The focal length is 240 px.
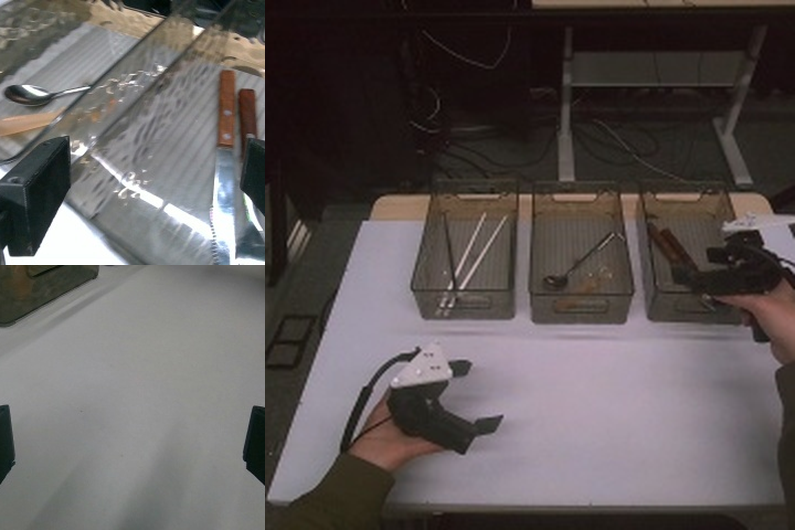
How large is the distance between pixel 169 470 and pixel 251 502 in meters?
0.048

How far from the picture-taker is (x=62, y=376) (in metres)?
0.173

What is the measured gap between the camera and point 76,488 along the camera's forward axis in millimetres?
125

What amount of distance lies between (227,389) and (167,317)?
10.1 centimetres

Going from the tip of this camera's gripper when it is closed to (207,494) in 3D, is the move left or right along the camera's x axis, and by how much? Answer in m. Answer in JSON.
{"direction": "right", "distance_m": 0.045}

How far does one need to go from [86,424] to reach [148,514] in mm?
63

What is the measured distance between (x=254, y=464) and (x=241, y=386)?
134 millimetres

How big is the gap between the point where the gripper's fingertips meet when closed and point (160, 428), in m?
0.055

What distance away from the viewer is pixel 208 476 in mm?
148

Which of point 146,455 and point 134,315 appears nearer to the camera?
point 146,455

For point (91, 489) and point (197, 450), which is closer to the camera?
point (91, 489)

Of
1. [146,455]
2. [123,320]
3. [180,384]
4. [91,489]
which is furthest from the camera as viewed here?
[123,320]

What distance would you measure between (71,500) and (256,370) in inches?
7.57

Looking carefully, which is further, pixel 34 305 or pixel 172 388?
pixel 34 305

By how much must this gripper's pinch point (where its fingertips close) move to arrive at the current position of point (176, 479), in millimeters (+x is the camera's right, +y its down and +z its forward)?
(28, 40, 28)

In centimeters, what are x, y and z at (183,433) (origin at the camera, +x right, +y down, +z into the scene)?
(3.3, 2.4, 16.4)

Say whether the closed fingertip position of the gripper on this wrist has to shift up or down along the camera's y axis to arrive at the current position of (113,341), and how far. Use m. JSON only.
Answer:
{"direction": "up", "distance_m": 0.057}

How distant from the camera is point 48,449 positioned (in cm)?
13.5

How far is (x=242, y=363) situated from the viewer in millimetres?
228

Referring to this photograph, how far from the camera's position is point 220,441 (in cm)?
16.7

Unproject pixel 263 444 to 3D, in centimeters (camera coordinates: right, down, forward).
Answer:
(4.1, 1.5, 8.1)

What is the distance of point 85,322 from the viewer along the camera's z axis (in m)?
0.220

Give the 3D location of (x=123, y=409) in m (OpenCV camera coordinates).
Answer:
(-0.007, 0.008, 0.166)

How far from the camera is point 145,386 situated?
184 millimetres

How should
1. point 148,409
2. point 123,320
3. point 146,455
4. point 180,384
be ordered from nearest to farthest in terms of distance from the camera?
point 146,455 → point 148,409 → point 180,384 → point 123,320

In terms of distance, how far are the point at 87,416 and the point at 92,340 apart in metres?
0.080

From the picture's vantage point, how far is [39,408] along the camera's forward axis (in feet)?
0.497
